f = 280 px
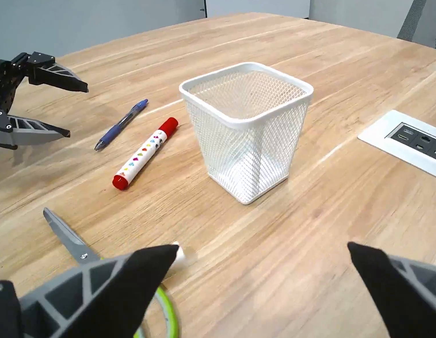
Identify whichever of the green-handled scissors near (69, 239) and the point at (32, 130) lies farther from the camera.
The point at (32, 130) is further away.
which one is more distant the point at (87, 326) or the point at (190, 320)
The point at (190, 320) lies farther out.
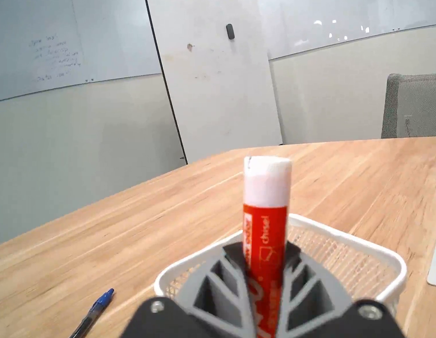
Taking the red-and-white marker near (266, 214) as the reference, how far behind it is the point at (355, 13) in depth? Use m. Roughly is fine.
2.00 meters behind.
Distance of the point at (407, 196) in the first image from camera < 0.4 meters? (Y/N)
Y
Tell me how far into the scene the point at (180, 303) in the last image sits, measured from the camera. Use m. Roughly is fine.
It's about 0.08 meters away.
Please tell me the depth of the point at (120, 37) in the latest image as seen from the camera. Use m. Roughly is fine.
Somewhere near 2.01 meters.
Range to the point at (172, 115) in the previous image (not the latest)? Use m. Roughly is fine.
0.45 meters or so.
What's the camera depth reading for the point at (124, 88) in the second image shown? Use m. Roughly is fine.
Looks like 2.06 meters.
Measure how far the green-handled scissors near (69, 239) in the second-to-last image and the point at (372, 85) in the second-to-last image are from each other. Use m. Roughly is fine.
0.54 meters or so.
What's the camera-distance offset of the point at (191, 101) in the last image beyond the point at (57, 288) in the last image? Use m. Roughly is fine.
About 1.79 meters.
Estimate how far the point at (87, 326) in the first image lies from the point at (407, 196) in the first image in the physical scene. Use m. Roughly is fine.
It comes to 0.32 meters.
